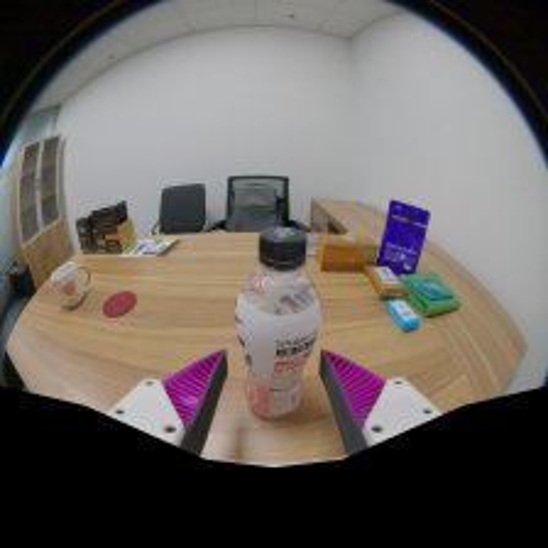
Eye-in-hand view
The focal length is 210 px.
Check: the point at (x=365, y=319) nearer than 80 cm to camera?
yes
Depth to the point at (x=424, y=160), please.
roughly 80.2 cm
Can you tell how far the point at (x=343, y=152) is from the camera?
roughly 154.3 cm
